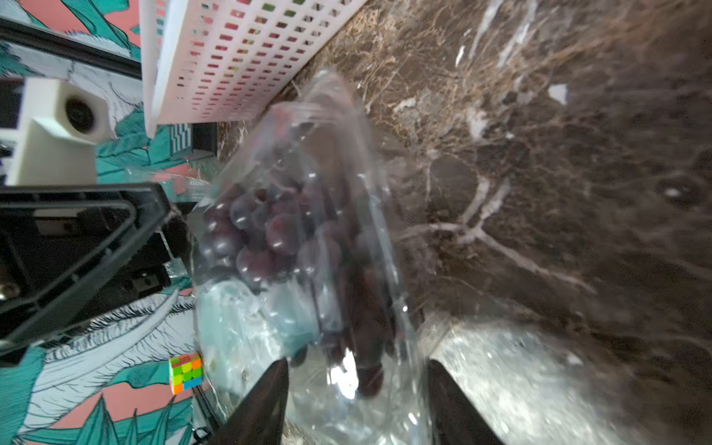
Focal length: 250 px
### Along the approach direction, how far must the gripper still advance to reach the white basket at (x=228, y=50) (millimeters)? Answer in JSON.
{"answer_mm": 131}

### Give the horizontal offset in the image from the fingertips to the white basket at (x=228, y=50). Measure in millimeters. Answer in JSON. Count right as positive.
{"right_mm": -83}

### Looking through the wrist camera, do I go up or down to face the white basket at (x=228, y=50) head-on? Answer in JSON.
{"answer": "up"}

